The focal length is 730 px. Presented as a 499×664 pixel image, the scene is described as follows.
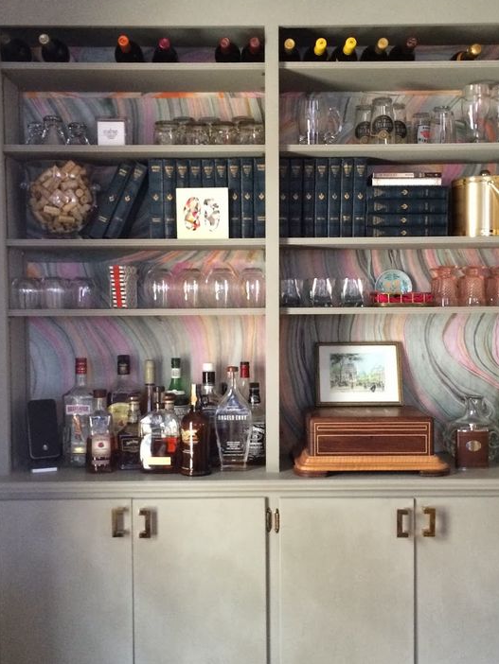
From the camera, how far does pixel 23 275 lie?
105 inches

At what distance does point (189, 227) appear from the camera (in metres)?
2.49

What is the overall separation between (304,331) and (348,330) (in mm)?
167

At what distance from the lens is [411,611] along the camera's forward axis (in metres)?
2.29

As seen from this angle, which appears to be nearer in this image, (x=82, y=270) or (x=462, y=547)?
(x=462, y=547)

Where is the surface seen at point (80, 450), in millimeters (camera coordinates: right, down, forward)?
(-583, 409, 2515)

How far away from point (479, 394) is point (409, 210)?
753mm

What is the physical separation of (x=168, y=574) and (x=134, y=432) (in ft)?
1.61

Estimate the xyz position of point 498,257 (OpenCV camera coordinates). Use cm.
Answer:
(91, -27, 269)

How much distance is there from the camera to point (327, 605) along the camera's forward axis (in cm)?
230

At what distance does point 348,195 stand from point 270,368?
645 mm

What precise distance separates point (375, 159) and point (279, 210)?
0.42 meters

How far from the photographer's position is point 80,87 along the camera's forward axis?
261 cm

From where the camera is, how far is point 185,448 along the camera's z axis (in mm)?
2381

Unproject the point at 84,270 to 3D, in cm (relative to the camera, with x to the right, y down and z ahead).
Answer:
(-61, -23, 273)

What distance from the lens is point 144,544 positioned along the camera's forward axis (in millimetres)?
2298

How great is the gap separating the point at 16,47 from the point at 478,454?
80.0 inches

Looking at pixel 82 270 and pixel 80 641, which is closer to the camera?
pixel 80 641

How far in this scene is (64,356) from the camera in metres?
2.71

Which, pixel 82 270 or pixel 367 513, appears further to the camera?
pixel 82 270

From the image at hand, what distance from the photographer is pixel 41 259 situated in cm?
272
